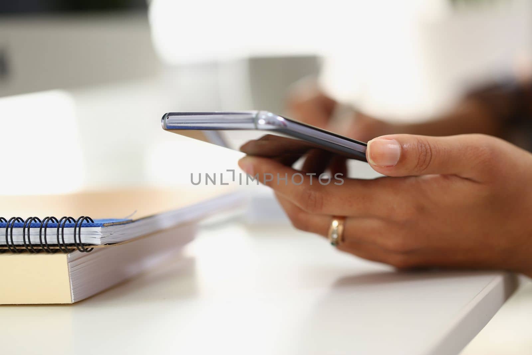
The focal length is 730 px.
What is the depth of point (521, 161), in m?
0.396
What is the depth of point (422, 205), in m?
0.400
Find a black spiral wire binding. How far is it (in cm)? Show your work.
Location: (24, 234)
Opposite edges: (28, 252), (30, 217)
Size in the image = √((30 - 28)² + (252 - 217)²) = 35 px
Actual size ≈ 1.8 cm
Distance = focal length × actual size / size in the image = 730 × 1.8 / 35 = 37.5 cm
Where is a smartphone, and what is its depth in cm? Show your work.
Location: (261, 133)
Opposite edges: (162, 120), (365, 149)
Size in the image = √((365 - 162)² + (149 - 120)²) = 205 px
Actual size ≈ 9.8 cm
Distance = focal length × actual size / size in the image = 730 × 9.8 / 205 = 34.9 cm
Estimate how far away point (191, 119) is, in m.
0.345
